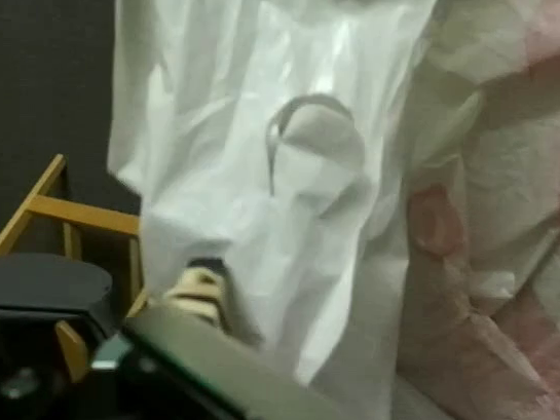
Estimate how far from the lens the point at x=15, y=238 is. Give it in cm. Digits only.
235
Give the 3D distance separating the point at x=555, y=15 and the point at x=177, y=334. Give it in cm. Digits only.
20
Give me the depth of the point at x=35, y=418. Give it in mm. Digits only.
97
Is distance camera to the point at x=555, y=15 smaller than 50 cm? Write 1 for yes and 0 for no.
1
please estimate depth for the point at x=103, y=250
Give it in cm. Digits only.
226
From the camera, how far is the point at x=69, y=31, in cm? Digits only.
213
